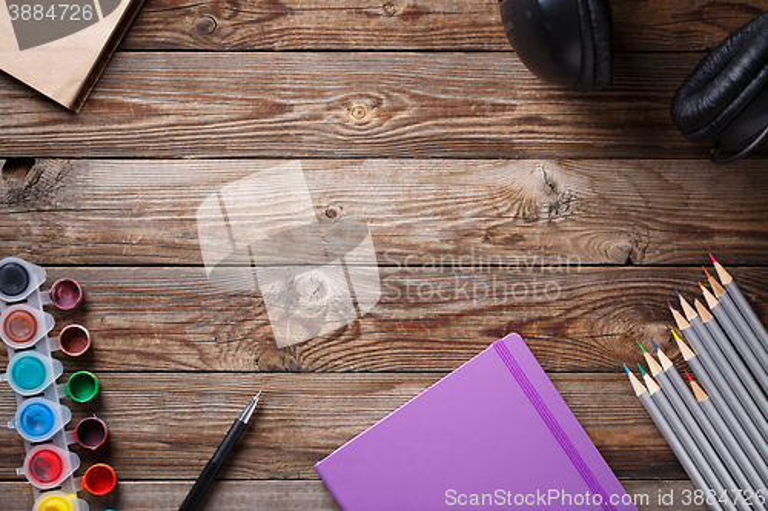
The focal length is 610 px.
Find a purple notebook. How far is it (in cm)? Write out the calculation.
Position in the image: (478, 447)
Endpoints: (315, 465), (589, 438)
Apparent size = √((589 - 315)² + (465 - 438)²) = 275 px
Real size ≈ 16.0 cm
Depth = focal length · real size / apparent size = 610 · 16.0 / 275 = 35.5 cm
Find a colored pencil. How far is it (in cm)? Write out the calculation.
Position in the image: (699, 430)
Endpoints: (641, 344), (764, 508)
Apparent size = √((764 - 641)² + (508 - 344)²) = 205 px
Real size ≈ 12.0 cm
Depth = focal length · real size / apparent size = 610 · 12.0 / 205 = 35.7 cm
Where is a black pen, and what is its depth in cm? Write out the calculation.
Position in the image: (218, 458)
Endpoints: (185, 510), (260, 390)
Apparent size = √((260 - 185)² + (510 - 390)²) = 142 px
Real size ≈ 8.2 cm
Depth = focal length · real size / apparent size = 610 · 8.2 / 142 = 35.2 cm
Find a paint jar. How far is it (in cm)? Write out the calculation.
Position in the image: (40, 419)
Endpoints: (8, 425), (71, 412)
Apparent size = √((71 - 8)² + (425 - 412)²) = 64 px
Real size ≈ 3.7 cm
Depth = focal length · real size / apparent size = 610 · 3.7 / 64 = 35.3 cm
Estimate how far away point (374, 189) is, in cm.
37.0
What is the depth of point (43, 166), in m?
0.37
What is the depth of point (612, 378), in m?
0.37
